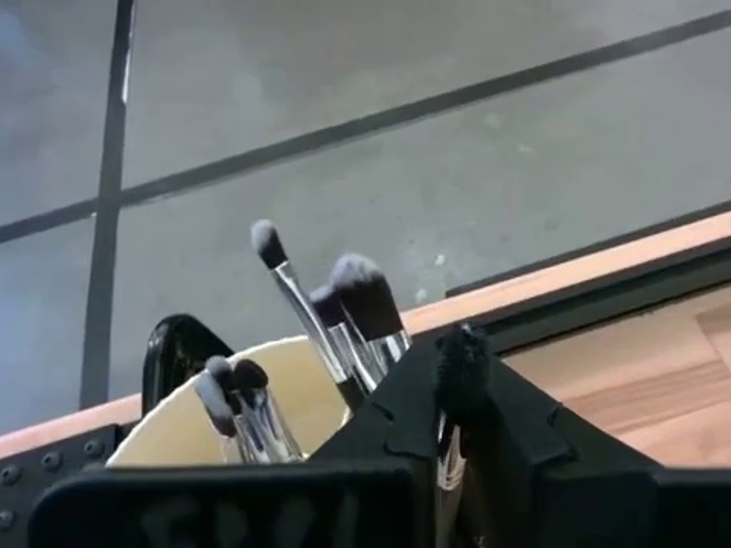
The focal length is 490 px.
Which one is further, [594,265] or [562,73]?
[562,73]

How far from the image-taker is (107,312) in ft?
4.581

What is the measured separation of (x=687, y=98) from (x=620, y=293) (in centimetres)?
147.5

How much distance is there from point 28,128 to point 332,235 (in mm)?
1298

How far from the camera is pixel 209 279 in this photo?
54.38 inches

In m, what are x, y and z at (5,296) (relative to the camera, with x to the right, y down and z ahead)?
(-1.028, 0.064, 1.499)

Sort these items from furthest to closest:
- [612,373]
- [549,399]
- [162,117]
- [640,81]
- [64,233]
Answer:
[162,117]
[64,233]
[640,81]
[612,373]
[549,399]

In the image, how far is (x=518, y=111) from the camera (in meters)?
1.456

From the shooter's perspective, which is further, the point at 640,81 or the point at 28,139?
the point at 28,139

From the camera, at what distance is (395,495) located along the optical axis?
36 millimetres

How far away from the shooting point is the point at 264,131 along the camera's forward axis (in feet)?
5.344

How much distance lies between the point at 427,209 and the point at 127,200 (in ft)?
3.083

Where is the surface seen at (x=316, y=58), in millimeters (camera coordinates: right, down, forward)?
(-170, -759, 1762)

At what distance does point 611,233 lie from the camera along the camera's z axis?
1195 millimetres

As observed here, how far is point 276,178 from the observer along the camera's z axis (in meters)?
1.516

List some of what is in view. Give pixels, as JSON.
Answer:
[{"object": "metal ferrule", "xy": [446, 457]}]

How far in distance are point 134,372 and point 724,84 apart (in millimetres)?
1817

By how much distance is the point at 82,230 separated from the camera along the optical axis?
156.9cm
